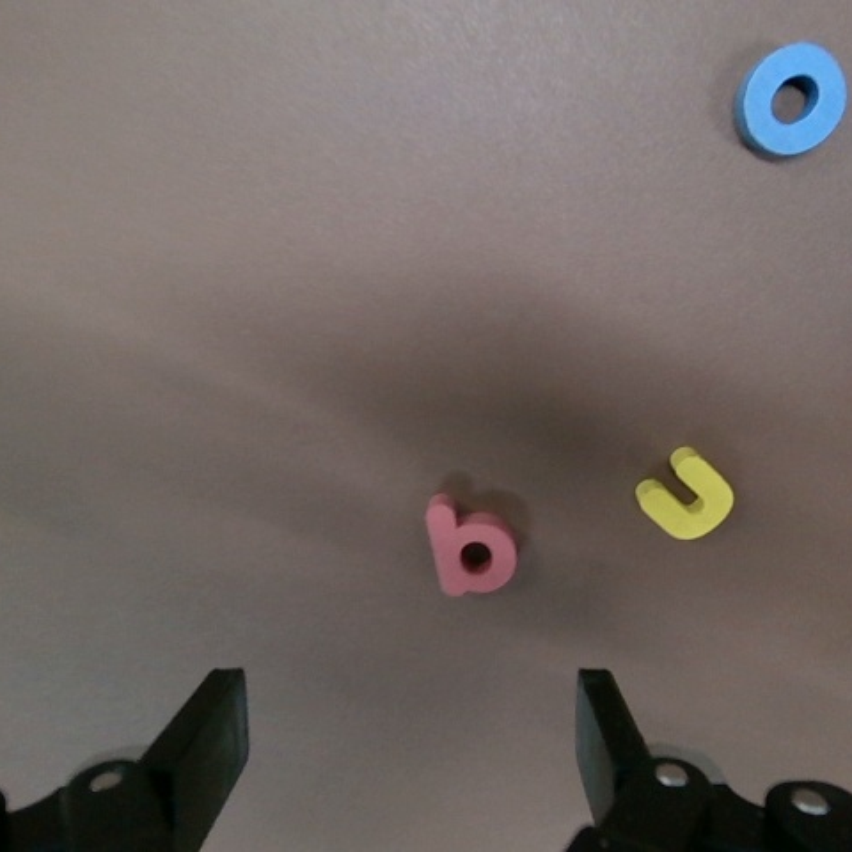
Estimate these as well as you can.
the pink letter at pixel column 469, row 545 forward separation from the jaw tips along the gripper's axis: 0.05 metres.
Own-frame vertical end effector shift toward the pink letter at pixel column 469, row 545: Up.
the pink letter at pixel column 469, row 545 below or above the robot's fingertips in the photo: Above.
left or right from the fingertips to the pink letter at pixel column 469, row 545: Right.
